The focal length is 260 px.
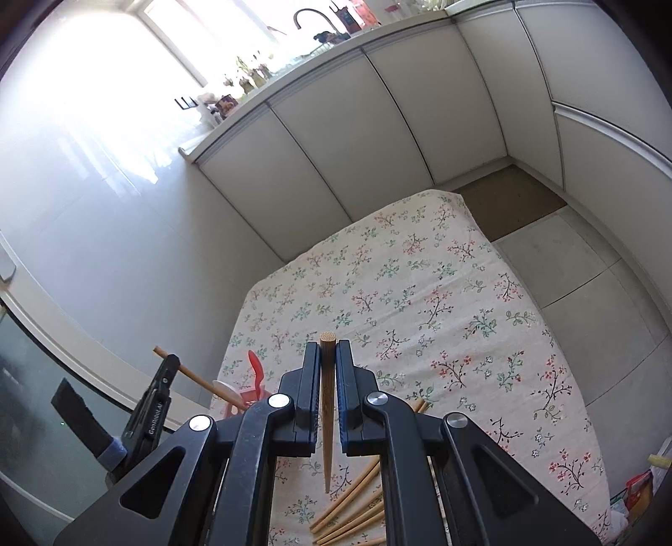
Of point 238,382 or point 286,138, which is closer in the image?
point 238,382

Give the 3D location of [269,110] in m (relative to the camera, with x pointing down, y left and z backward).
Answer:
(-0.646, 0.217, -0.787)

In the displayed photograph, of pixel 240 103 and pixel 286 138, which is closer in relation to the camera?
pixel 286 138

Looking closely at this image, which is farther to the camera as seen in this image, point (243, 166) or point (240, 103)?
point (240, 103)

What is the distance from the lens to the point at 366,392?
8.5 centimetres

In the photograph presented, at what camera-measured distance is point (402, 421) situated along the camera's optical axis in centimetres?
6.9

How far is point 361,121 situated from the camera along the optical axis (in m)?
0.817

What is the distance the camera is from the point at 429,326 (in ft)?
1.180

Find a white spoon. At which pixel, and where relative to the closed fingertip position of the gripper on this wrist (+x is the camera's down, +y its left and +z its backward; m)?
(225,389), offset (0.110, 0.144, -0.189)

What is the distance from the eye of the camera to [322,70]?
0.683 meters

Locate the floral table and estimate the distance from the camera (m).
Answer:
[420, 303], 0.396 m

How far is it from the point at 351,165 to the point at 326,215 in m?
0.253

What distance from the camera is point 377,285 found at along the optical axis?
1.566 feet

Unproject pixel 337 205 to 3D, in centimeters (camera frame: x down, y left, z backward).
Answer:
(-33.7, -4.1, -106.8)

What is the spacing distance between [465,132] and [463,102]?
0.131m

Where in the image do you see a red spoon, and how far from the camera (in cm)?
(255, 370), 30.3 cm

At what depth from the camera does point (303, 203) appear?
1067 mm

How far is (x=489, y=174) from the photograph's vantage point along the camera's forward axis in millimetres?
946

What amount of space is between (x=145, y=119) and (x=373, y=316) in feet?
3.723

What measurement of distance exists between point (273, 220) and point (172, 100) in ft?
2.855

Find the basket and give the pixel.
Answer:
(248,397)
